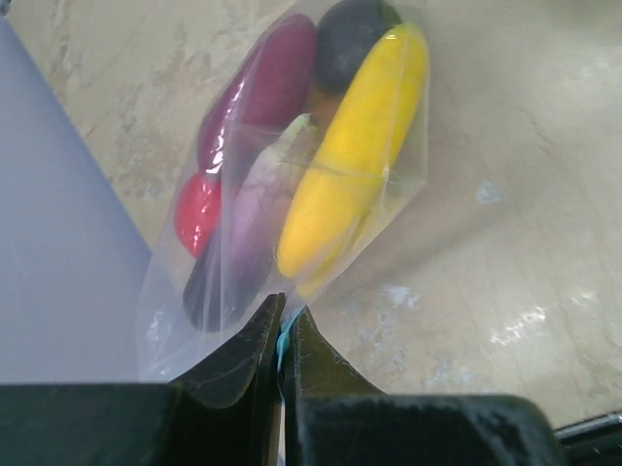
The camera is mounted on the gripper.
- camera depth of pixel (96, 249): 18.2 inches
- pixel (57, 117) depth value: 20.6 inches
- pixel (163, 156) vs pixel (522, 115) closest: pixel (522, 115)
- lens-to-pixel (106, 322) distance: 16.8 inches
